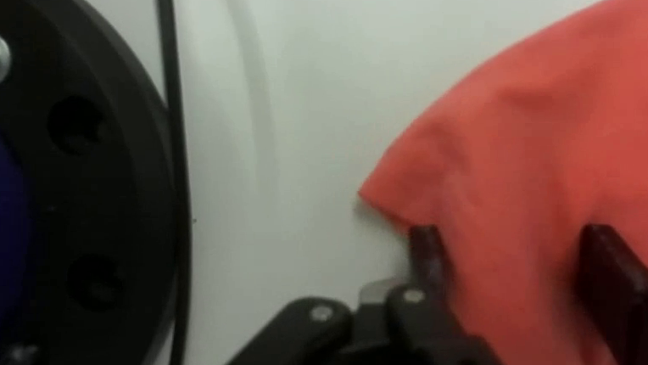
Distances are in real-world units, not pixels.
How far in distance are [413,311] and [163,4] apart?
0.350ft

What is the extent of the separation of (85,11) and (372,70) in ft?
0.246

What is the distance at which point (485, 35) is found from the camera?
0.164 m

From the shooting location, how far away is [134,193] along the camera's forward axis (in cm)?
16.3

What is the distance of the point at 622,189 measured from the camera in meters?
0.155

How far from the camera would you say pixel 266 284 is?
177 mm

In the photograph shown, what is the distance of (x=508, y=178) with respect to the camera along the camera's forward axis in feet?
0.514

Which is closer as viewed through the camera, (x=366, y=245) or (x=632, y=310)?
(x=632, y=310)

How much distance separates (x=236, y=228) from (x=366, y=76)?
0.182 feet

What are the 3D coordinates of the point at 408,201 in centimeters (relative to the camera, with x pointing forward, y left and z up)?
(16.4, -2.3, -0.5)

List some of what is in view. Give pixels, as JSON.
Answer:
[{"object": "black cord", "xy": [173, 65]}]

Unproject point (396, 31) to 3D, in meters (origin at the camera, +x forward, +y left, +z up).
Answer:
(0.167, -0.020, 0.041)

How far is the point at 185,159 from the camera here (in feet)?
0.568

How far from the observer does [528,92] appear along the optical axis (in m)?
0.155

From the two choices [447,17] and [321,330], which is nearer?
[321,330]

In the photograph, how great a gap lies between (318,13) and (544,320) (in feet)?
0.332

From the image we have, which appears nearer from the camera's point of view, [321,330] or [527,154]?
[321,330]

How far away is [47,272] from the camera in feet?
0.544
